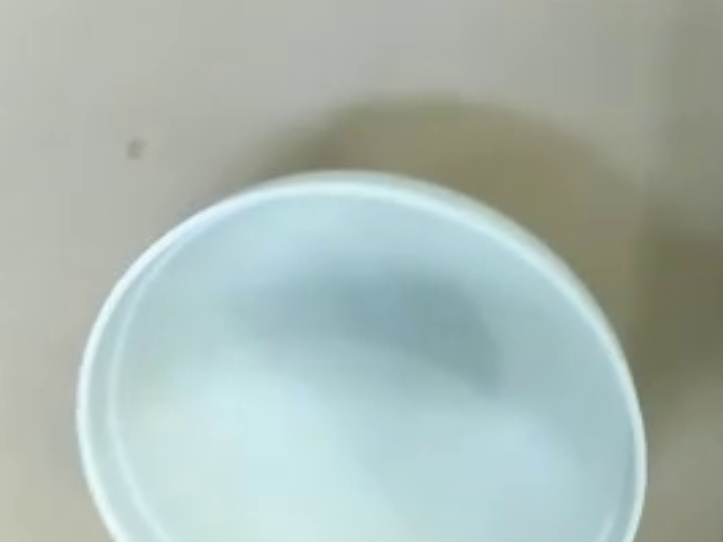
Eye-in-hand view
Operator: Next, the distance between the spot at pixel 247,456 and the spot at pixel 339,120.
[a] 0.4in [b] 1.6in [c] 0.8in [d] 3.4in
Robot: [d] 3.4in
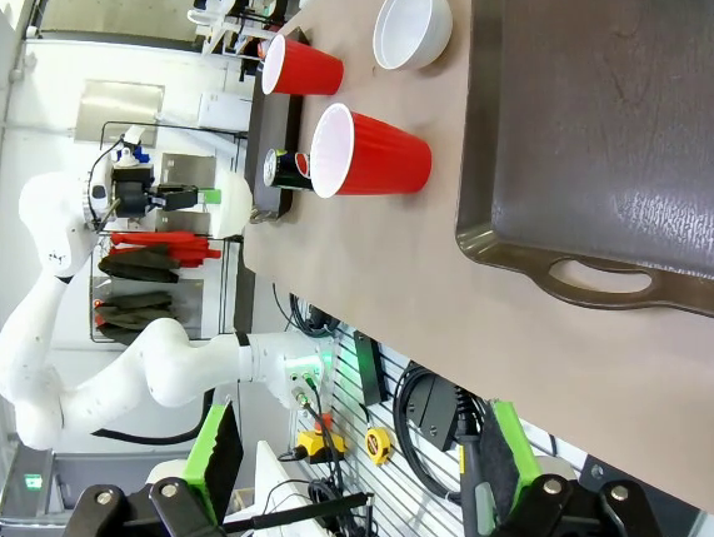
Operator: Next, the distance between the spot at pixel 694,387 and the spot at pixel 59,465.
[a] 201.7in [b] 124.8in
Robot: [a] 201.7in
